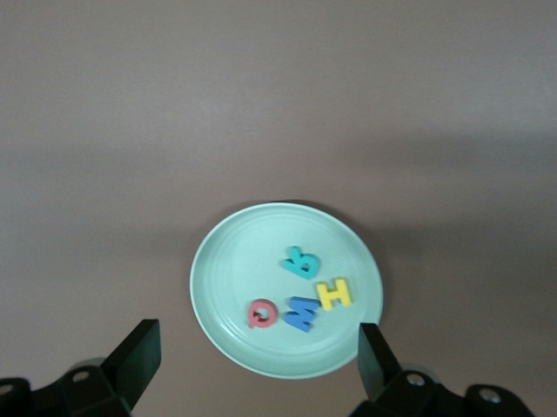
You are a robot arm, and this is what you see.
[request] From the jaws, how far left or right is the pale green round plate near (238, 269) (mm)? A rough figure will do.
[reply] left: 37 mm
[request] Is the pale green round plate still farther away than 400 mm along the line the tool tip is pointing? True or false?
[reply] false
